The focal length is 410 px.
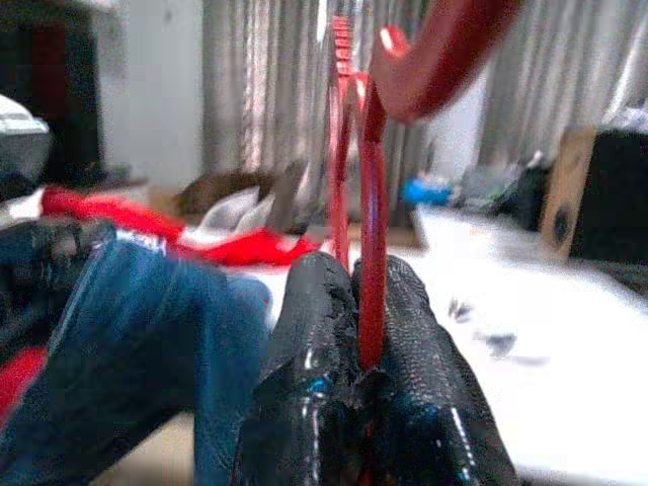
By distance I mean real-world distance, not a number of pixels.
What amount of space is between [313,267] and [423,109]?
1.51 inches

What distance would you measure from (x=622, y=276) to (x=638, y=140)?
32.0cm

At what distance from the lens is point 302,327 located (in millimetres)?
63

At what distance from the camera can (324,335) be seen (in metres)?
0.06

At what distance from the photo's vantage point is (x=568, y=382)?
0.51 meters

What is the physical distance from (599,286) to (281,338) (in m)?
1.01

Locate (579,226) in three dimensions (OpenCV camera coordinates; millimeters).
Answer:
(618, -37, 970)

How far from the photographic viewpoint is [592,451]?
39.4 centimetres

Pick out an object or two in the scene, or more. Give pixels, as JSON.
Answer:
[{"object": "red hanger", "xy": [369, 204]}]

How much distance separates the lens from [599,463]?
14.96 inches

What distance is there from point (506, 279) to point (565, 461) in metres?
0.54

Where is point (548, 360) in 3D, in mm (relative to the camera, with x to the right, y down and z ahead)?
(311, 164, 557)

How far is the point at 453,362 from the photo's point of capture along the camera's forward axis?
0.198ft

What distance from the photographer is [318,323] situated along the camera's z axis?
0.206 feet

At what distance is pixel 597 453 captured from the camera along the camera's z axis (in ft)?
1.28
